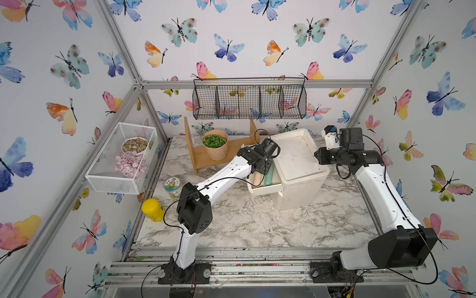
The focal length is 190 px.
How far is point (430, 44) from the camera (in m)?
0.674
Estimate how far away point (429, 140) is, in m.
0.736
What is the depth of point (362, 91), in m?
0.998
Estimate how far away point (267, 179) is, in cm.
82.1
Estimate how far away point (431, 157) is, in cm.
70.1
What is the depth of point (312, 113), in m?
1.139
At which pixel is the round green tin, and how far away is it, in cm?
(172, 184), 92.4 cm
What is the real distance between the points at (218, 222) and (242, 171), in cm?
42.7
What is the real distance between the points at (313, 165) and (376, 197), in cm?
32.7
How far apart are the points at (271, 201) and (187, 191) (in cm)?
54.8
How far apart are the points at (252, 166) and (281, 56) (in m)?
0.592
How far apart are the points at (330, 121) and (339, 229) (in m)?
0.636
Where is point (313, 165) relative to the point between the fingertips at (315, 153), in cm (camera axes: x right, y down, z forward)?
-1.4, 5.0, -1.5
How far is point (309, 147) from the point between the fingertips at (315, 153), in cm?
5.7
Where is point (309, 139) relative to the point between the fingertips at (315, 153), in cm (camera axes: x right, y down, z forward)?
-1.0, -6.4, 4.3
